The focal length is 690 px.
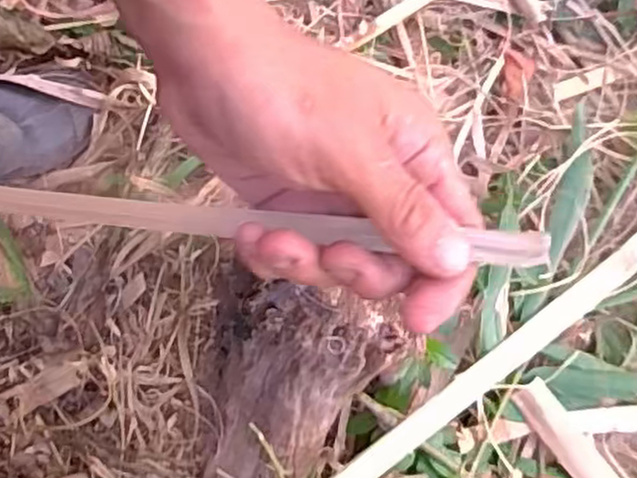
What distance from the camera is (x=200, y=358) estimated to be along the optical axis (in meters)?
0.620

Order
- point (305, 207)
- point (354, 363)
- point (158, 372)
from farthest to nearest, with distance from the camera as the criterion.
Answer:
point (158, 372), point (354, 363), point (305, 207)

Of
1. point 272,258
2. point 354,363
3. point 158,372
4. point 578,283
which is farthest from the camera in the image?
point 578,283

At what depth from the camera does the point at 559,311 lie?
27.67 inches

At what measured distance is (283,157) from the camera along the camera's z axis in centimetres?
22.6

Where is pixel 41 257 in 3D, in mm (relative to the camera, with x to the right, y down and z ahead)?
(-275, 19, 652)

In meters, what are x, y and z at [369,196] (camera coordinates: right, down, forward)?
(0.016, -0.014, 0.234)

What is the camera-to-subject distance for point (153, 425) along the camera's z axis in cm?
61.2

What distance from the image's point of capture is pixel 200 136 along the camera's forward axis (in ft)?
0.847

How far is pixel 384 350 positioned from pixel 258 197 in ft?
0.744

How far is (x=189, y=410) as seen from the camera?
614mm

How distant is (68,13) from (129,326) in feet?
1.129

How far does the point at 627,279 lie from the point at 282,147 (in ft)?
1.924

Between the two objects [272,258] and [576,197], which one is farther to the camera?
[576,197]

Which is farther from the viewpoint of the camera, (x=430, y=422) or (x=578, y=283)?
(x=578, y=283)

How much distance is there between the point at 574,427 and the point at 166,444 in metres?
0.382

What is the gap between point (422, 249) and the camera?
0.245 m

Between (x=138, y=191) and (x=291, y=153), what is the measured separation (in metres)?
0.411

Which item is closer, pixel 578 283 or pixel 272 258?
pixel 272 258

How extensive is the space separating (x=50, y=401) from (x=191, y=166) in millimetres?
259

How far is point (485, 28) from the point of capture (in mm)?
804

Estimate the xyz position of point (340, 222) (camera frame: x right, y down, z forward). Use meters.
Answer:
(0.007, -0.006, 0.268)

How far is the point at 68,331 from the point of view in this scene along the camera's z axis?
62.9 cm
